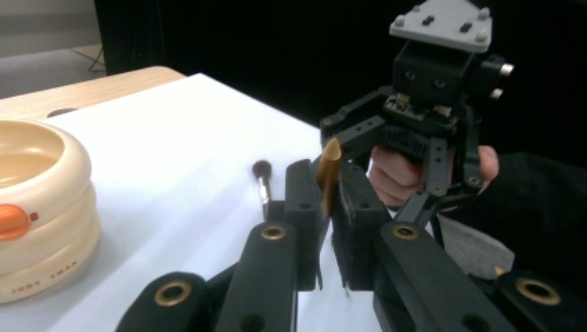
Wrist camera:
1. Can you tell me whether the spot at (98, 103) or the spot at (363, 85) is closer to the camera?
the spot at (98, 103)
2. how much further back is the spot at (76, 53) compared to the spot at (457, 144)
1.311 m
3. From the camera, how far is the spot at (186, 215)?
0.311 m
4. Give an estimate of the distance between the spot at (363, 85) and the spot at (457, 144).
0.781 m
